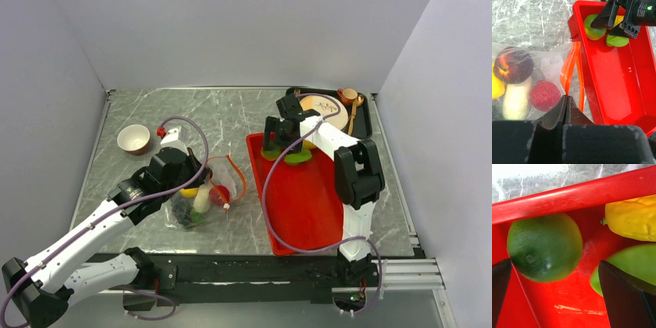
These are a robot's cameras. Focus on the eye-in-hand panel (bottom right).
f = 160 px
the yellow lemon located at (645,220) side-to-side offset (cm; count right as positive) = 6.8
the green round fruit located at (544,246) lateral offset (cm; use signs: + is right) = -0.7
